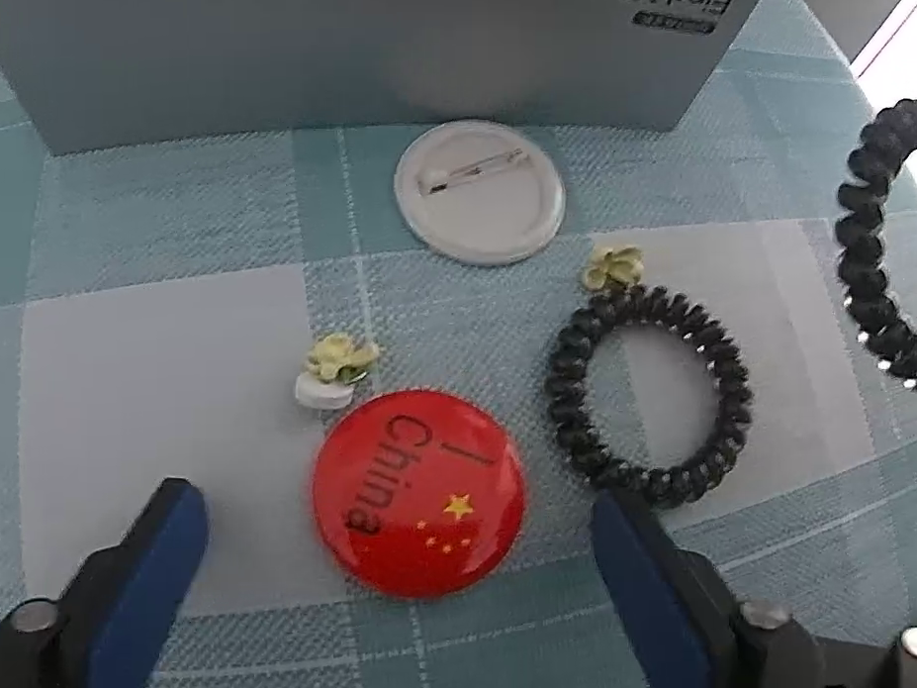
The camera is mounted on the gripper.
Prompt: What's the actual width across the round red badge at (415, 478), in meters? A rough figure will do. Tell me briefly.
Response: The round red badge at (415, 478): about 0.04 m.

Prompt: How far is the round red badge at (415, 478) from me, looking through this camera, in meters? A rough figure will do. Answer in a sentence.
Response: I'd estimate 0.11 m.

